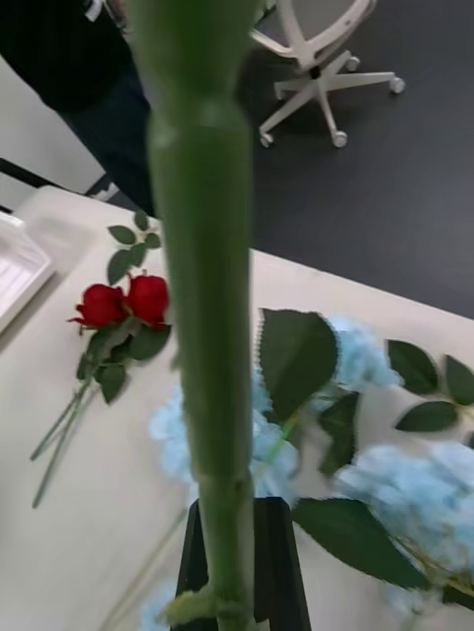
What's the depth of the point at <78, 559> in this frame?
43.7 centimeters

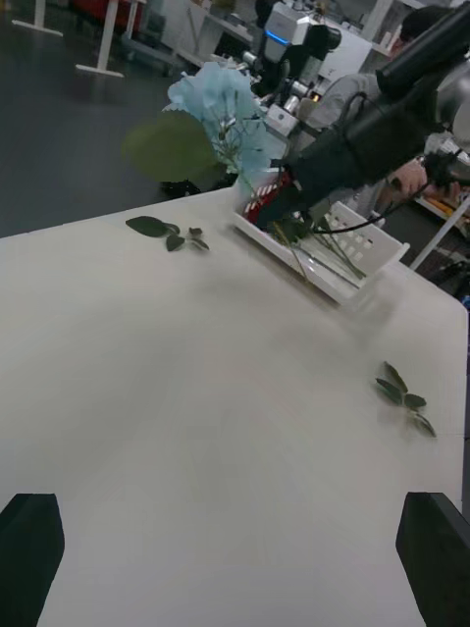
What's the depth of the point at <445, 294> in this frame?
111.0 centimeters

